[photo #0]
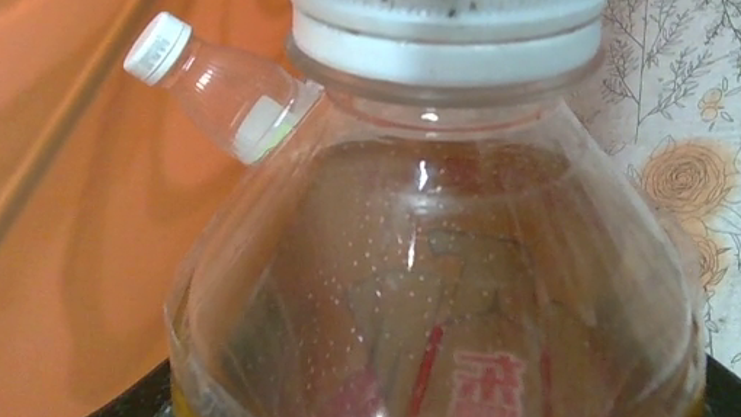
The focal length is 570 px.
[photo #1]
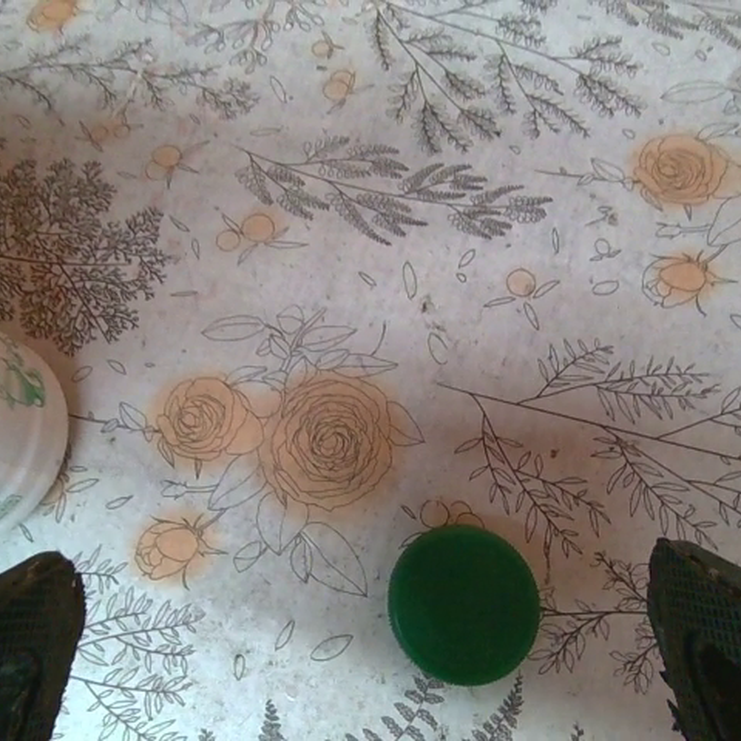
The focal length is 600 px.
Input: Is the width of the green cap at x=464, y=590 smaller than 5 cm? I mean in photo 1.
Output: yes
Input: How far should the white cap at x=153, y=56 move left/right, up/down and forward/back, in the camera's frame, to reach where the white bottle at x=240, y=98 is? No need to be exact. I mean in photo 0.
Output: right: 4 cm, down: 2 cm, forward: 3 cm
